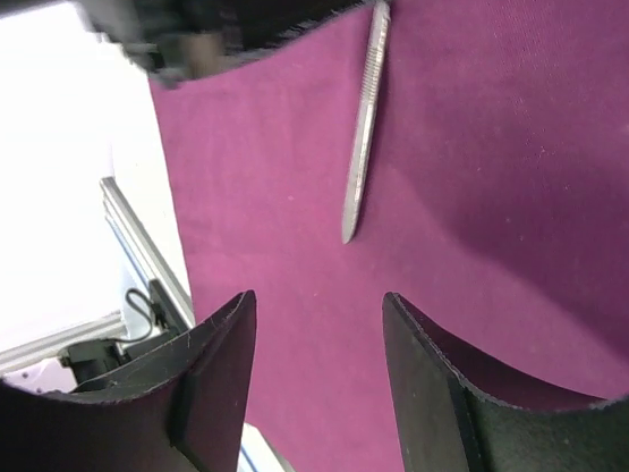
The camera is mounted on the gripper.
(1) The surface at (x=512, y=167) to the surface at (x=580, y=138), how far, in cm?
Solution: 2 cm
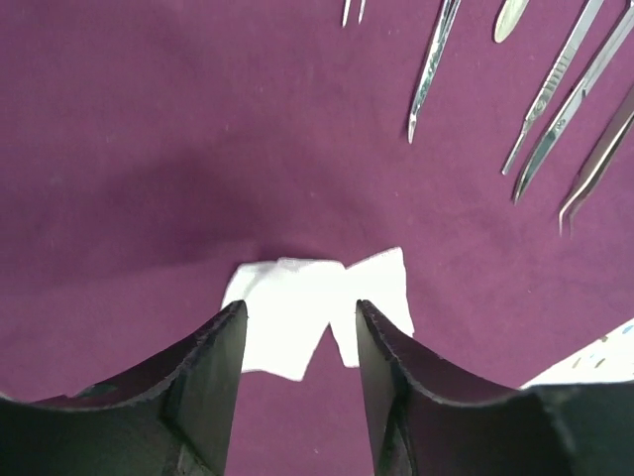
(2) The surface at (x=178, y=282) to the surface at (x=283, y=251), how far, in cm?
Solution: 5 cm
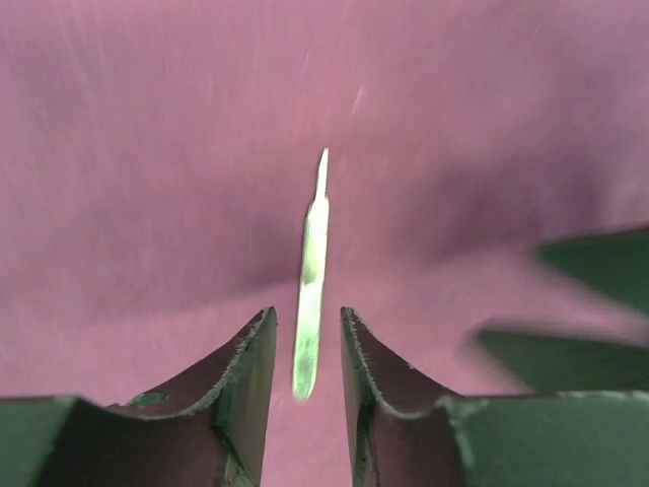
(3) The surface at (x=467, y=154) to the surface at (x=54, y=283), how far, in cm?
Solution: 17 cm
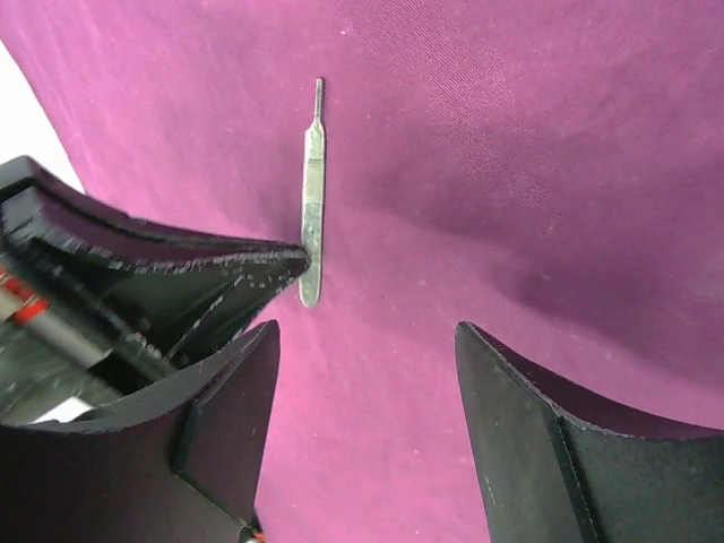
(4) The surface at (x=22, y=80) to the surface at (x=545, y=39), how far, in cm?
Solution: 51 cm
